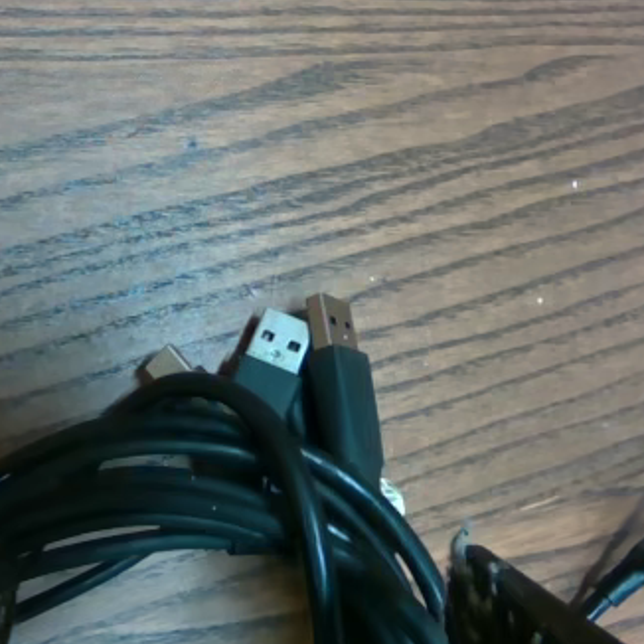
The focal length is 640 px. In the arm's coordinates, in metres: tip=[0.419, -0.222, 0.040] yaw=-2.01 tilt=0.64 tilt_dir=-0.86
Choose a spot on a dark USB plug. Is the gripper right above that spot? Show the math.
Dark USB plug: at (346, 411)
Where the gripper would land: (203, 548)
Gap right in the image ≈ 0.031 m
Gap up in the image ≈ 0.024 m
Image right, in the arm's axes = (cos(yaw), sin(yaw)) = (cos(-2.01), sin(-2.01)) = (-0.425, -0.905)
Image up, in the arm's axes = (-sin(yaw), cos(yaw)) = (0.905, -0.425)
Move = gap right · image right + gap up · image up = 0.031 · (-0.425, -0.905) + 0.024 · (0.905, -0.425) = (0.009, -0.038) m
New position = tip + move = (0.419, -0.222) + (0.009, -0.038) = (0.428, -0.260) m
Distance to move = √(0.009² + (-0.038)²) = 0.039 m
Lined up (within 0.02 m)? 0.039 ≥ 0.02, so no
